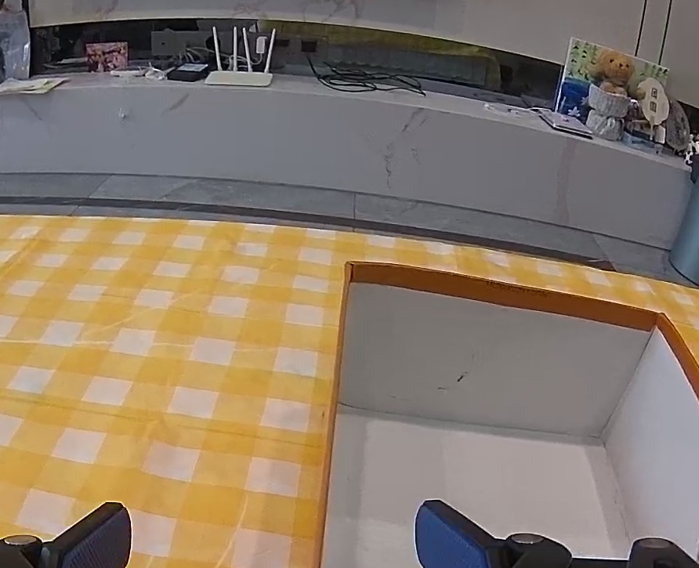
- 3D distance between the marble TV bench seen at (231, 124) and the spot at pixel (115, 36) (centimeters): 62
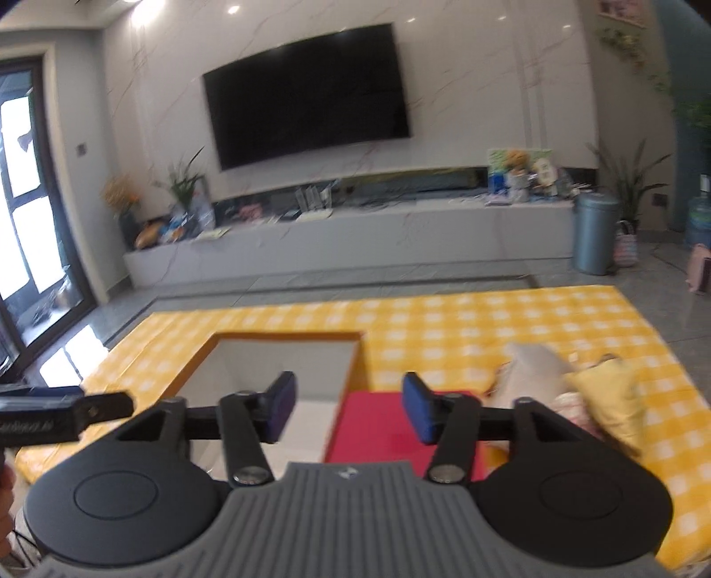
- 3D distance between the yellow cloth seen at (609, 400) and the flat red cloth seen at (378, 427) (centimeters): 24
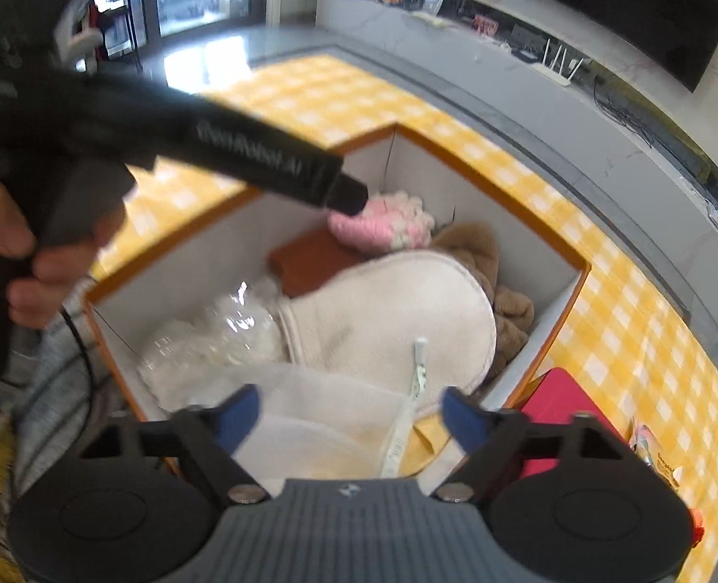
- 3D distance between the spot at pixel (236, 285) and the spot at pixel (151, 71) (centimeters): 213
